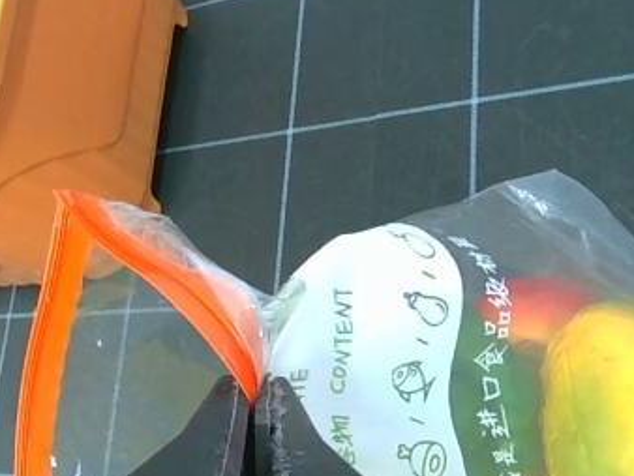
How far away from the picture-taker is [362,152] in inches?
16.58

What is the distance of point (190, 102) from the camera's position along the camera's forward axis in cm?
48.8

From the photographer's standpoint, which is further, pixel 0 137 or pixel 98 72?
pixel 98 72

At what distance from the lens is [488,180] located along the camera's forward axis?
38.5 cm

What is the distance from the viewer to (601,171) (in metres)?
0.363

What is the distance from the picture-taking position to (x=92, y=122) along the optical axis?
39.3 centimetres

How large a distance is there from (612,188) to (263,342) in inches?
10.54

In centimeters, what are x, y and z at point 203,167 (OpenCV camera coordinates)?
(-7.2, -4.4, 46.5)

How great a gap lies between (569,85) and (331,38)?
145mm

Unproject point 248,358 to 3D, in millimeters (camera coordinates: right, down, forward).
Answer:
(-12, 22, 131)

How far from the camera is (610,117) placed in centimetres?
37.1

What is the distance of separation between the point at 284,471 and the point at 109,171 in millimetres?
343

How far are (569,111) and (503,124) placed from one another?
1.25 inches

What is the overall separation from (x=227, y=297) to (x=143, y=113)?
1.054 feet

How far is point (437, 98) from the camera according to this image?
0.413 metres

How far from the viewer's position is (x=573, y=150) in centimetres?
37.2

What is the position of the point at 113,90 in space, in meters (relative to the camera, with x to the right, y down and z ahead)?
(-0.113, -0.081, 0.410)

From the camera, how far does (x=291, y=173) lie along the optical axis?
43.7 centimetres

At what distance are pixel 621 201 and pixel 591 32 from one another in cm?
9.3
